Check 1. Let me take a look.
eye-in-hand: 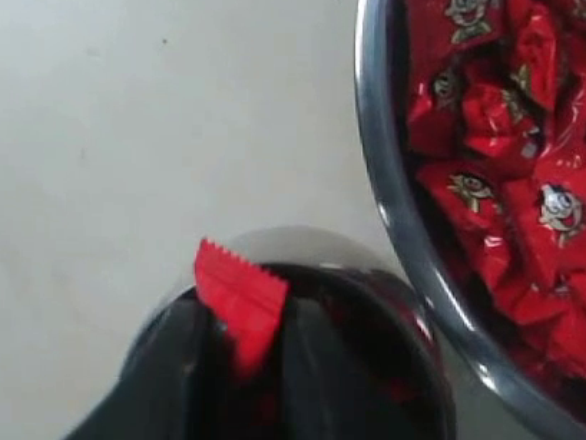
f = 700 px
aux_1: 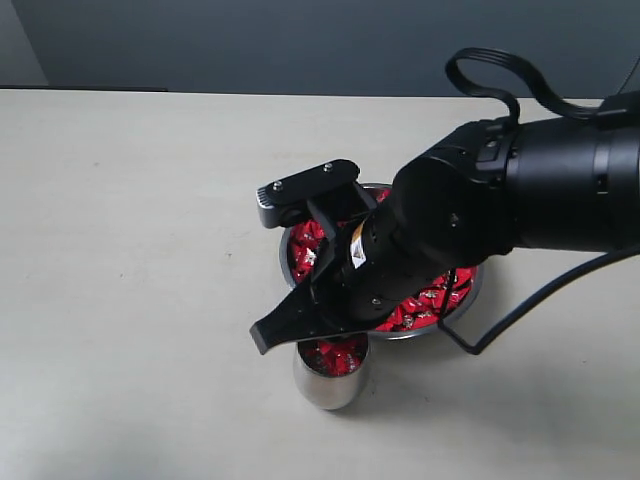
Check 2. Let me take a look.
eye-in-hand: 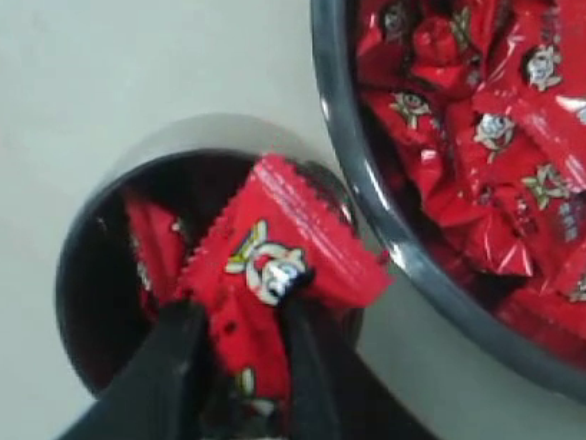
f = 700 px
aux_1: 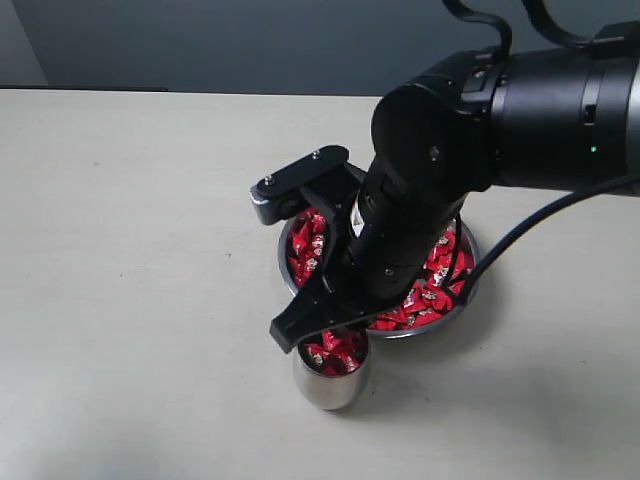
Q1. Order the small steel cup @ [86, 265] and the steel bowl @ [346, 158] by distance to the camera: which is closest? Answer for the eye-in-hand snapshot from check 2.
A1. small steel cup

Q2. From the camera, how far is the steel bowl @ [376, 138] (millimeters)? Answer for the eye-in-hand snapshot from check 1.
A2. 177

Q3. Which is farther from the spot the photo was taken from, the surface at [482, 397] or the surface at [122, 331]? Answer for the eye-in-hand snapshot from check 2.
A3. surface at [482, 397]

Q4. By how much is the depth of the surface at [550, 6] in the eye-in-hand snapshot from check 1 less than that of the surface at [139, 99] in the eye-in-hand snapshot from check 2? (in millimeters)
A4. 35

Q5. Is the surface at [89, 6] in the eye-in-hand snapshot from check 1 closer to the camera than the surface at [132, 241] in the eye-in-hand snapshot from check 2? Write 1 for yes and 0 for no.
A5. 0

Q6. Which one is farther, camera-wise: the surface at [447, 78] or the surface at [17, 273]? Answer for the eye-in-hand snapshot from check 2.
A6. surface at [17, 273]

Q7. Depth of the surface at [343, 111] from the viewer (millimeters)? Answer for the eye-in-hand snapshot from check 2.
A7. 187

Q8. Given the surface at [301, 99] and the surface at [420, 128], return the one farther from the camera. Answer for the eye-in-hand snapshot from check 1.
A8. surface at [301, 99]

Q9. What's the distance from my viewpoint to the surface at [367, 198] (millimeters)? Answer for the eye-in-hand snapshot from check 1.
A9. 217

